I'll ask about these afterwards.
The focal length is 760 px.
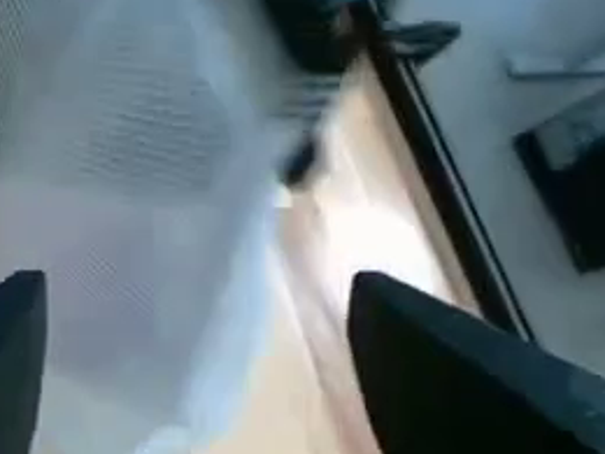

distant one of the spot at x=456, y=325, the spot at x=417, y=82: the spot at x=417, y=82
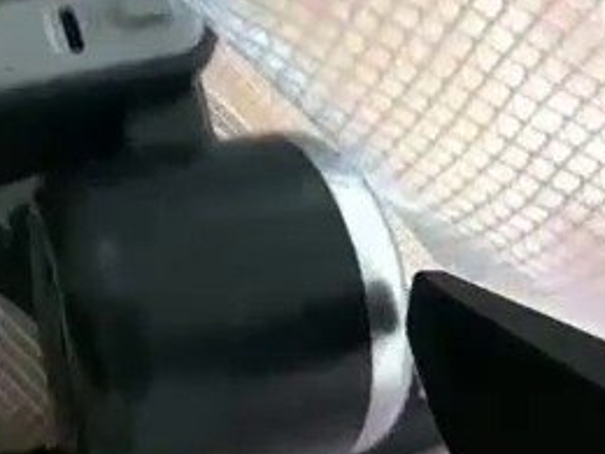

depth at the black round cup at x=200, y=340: 102 mm
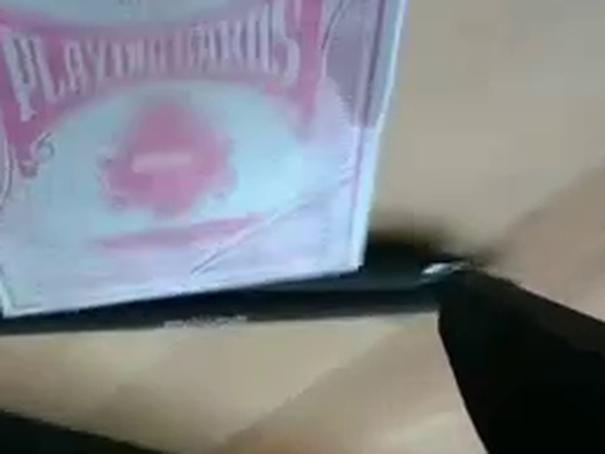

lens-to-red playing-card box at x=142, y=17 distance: 98 mm
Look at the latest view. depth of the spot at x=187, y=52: 104 mm
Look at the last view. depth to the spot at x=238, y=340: 192 mm
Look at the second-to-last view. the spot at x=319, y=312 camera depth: 108 mm
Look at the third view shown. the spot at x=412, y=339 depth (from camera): 207 mm
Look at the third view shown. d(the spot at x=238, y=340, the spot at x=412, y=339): 46 mm
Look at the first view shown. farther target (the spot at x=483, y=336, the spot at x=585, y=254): the spot at x=585, y=254
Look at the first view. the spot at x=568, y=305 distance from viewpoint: 2424 mm
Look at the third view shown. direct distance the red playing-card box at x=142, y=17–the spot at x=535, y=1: 69 mm
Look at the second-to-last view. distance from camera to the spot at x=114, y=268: 100 mm
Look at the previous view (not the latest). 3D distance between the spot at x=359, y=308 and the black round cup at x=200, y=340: 23 mm
